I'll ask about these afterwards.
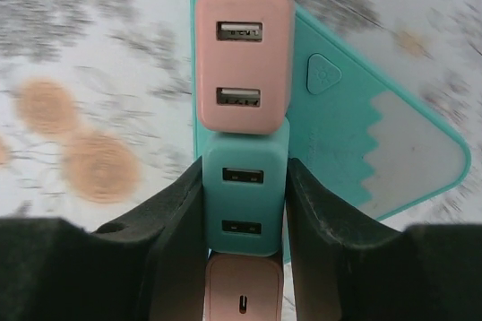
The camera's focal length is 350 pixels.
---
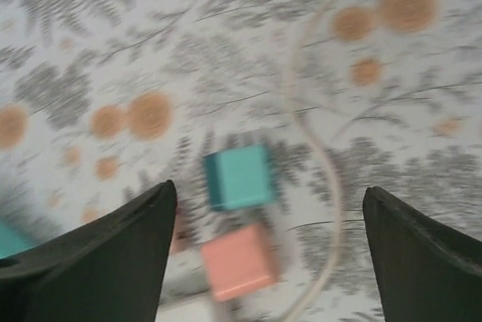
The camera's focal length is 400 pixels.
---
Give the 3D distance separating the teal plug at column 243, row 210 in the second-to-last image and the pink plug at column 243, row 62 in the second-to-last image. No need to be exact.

5cm

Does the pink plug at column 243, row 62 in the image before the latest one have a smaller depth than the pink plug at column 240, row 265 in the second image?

yes

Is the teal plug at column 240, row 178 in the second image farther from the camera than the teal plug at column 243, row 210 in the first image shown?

yes

